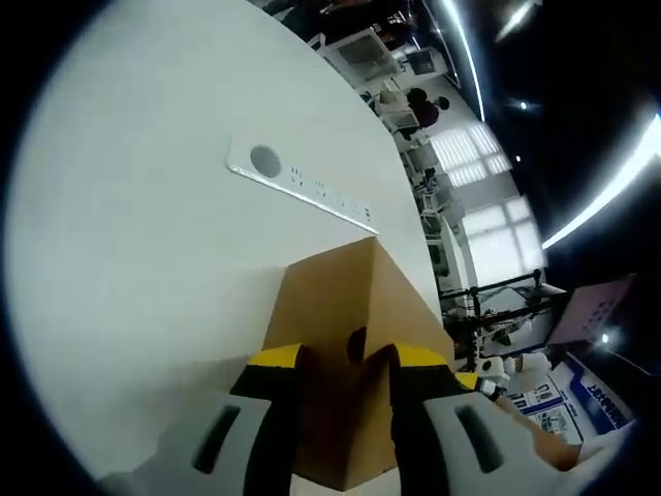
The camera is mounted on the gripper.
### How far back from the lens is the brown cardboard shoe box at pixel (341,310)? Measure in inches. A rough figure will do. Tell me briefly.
The brown cardboard shoe box at pixel (341,310) sits about 5 inches away.

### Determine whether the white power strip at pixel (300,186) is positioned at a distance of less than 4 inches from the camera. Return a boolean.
false

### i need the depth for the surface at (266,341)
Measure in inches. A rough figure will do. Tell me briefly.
6 inches.

